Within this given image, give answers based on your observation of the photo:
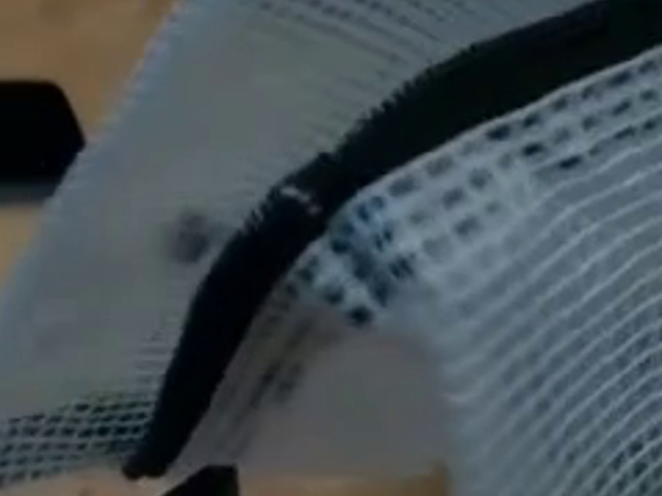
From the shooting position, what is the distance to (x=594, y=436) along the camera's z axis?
0.309ft

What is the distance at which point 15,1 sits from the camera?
1.532ft

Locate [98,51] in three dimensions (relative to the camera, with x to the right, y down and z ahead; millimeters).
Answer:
(-112, -93, 446)

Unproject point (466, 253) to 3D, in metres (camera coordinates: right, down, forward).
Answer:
(0.013, 0.001, 0.084)

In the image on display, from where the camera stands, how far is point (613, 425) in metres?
0.095

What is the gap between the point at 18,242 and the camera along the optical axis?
32.7 cm

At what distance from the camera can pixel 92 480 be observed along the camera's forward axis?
9.96 inches

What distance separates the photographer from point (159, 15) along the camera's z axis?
490mm

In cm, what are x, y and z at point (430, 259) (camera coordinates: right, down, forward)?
(0.9, 0.1, 8.3)

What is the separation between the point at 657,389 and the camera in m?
0.097

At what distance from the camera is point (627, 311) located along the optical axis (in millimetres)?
94

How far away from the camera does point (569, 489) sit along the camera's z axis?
0.307 feet
